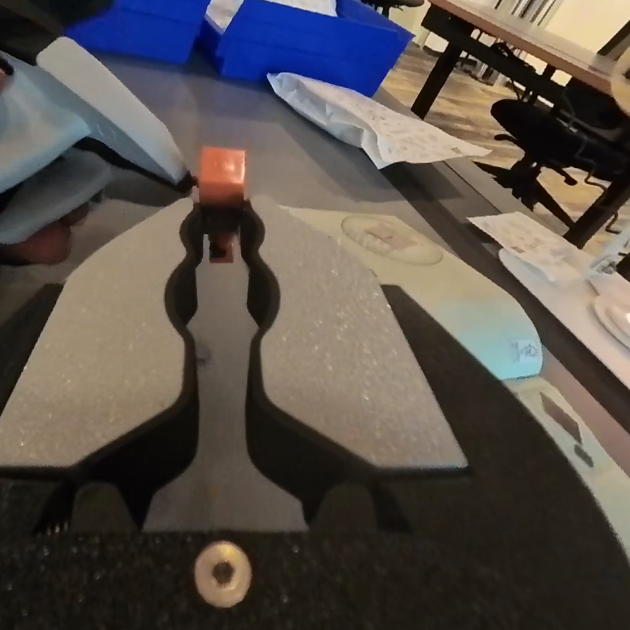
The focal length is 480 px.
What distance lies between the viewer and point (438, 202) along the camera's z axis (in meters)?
0.54

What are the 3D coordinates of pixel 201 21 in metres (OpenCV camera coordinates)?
(-0.132, -0.347, 0.506)

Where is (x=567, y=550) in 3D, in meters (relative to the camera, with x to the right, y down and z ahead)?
(0.027, 0.025, 0.067)

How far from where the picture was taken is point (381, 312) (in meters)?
0.09

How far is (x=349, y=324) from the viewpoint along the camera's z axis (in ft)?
0.29

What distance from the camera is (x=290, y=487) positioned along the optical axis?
3.16 inches

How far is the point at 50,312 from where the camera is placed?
3.21 inches

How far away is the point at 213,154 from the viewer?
0.393 feet

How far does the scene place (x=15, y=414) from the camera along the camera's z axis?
0.07 meters

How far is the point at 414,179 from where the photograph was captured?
0.56 metres

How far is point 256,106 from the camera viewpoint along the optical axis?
0.54m

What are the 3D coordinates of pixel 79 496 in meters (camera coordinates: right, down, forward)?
(-0.029, 0.022, 0.060)
